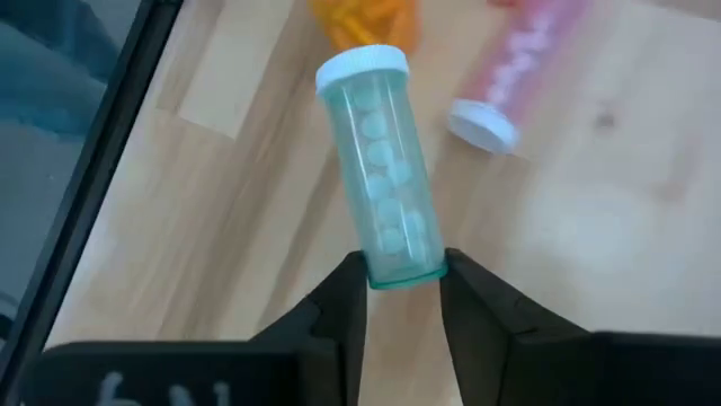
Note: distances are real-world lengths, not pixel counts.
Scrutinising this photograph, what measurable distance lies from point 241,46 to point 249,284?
4.24 inches

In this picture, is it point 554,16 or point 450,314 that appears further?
point 554,16

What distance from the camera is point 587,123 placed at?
0.14 meters

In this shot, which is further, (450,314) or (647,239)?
(647,239)

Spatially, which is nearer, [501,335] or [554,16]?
[501,335]

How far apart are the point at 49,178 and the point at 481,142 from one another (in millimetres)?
206

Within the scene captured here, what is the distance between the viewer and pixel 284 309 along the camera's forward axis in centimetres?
15.5

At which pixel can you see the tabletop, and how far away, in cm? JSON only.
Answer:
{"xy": [587, 226], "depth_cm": 13.7}

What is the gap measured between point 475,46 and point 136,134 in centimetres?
15.9

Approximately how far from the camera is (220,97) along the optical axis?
0.546 ft

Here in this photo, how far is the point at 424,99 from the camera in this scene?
0.15 m

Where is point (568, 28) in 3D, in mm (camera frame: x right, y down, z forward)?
(80, -70, 143)

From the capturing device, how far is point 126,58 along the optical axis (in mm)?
175

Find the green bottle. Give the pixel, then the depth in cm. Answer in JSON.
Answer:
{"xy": [383, 169], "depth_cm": 9.9}

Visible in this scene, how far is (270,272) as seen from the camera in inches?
6.20

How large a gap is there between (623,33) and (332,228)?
13.7cm

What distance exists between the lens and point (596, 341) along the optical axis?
4.1 cm

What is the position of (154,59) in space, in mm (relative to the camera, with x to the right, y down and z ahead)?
(-101, -70, 173)

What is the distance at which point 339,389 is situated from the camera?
0.245 ft
